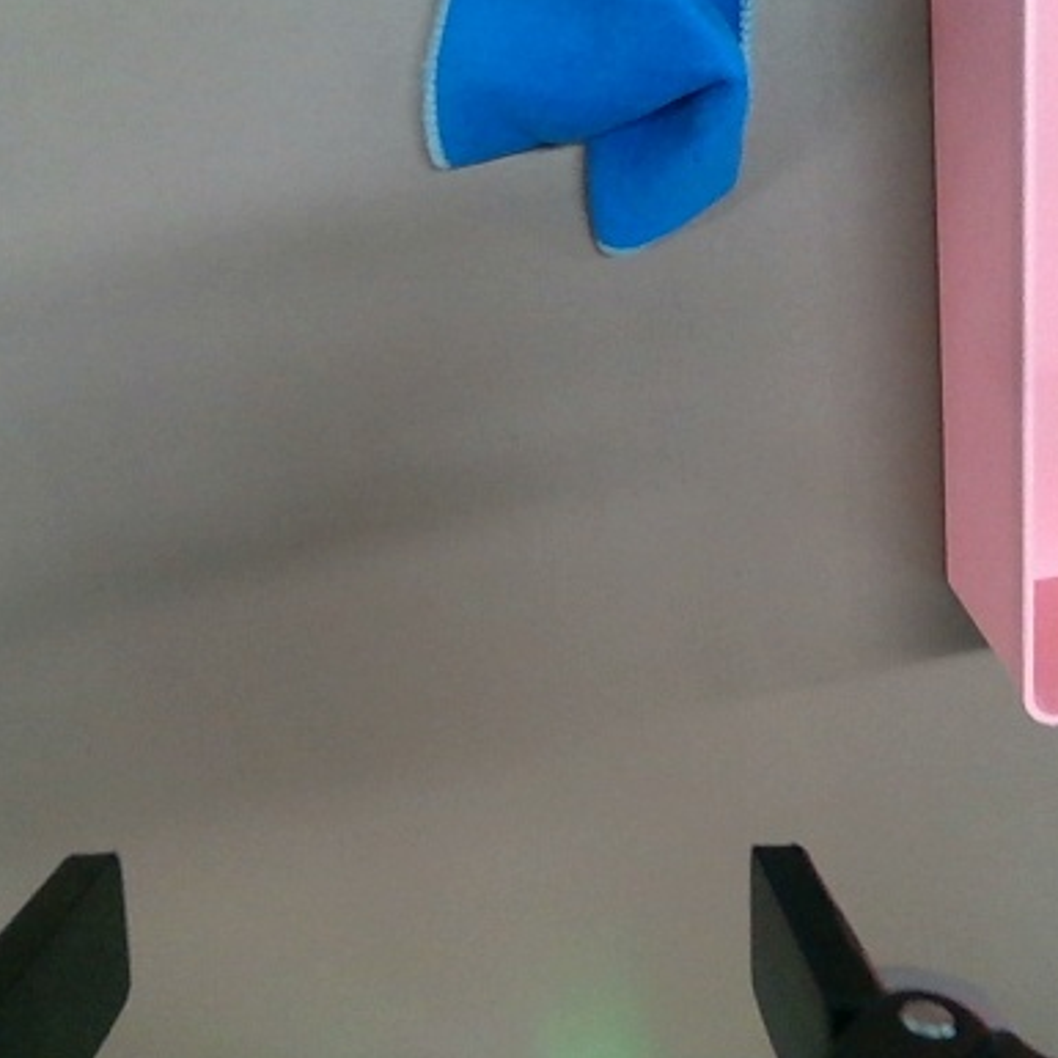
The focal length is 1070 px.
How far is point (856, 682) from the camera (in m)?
0.542
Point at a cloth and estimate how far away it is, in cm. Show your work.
Position in the image: (589, 48)
Endpoints: (437, 11), (747, 56)
Apparent span = sqrt((747 - 437)^2 + (56 - 11)^2) = 313 px
Real span ≈ 12.7 cm
Distance = focal length * real span / apparent span = 1070 * 12.7 / 313 = 43.4 cm
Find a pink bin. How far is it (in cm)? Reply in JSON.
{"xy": [987, 364], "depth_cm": 42.2}
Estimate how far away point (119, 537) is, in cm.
50.5
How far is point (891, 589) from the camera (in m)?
0.523
